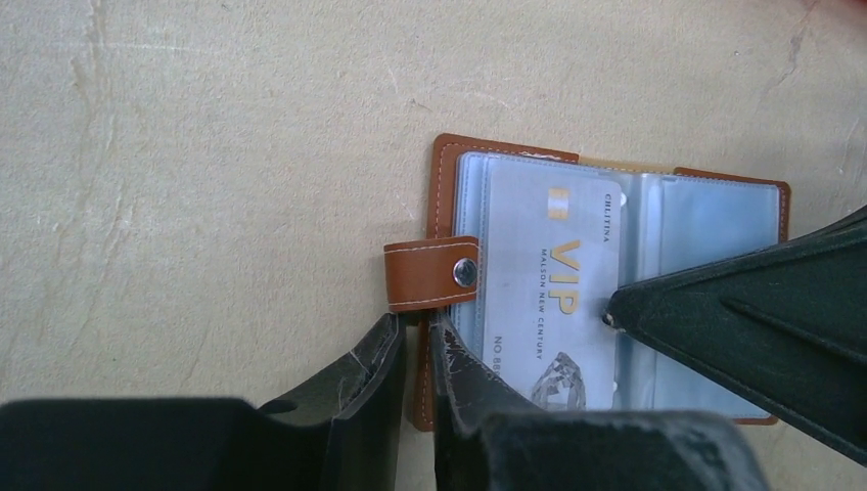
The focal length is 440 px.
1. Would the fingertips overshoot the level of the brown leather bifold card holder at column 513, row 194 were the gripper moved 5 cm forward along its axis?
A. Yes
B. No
A
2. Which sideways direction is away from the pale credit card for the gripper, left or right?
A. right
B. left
B
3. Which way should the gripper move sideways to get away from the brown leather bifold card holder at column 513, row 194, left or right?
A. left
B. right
A
